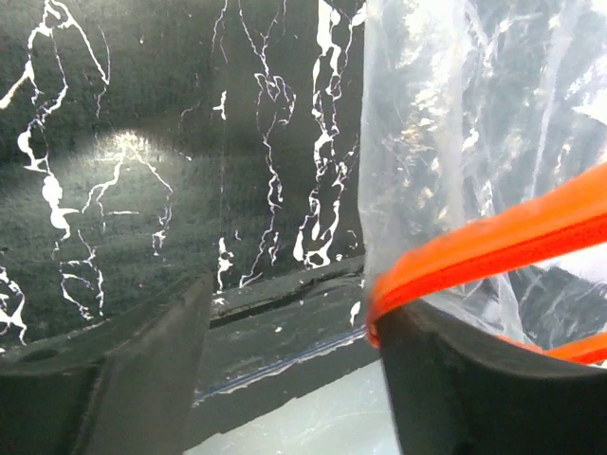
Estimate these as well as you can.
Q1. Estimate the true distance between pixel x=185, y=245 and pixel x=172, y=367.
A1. Approximately 165 mm.

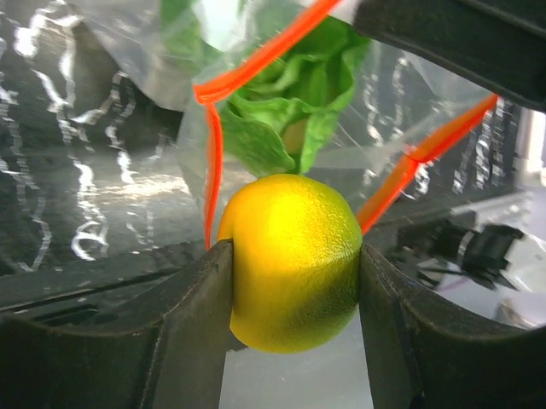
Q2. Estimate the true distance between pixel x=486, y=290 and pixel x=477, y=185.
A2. Approximately 249 mm.

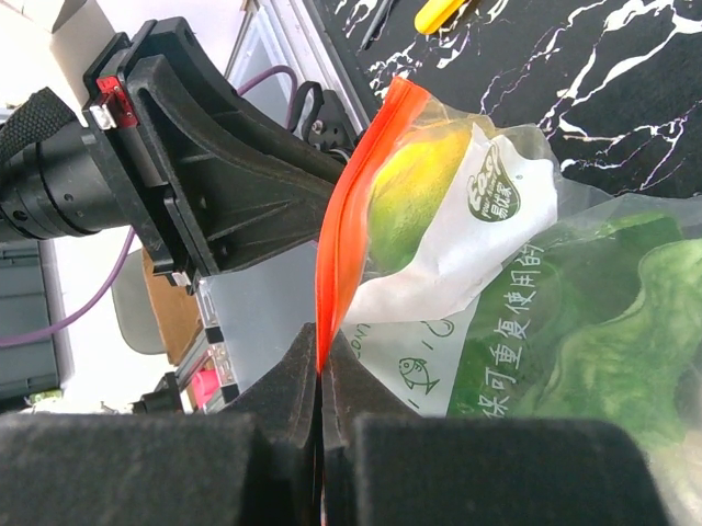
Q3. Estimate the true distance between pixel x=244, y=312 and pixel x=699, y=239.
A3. Approximately 612 mm.

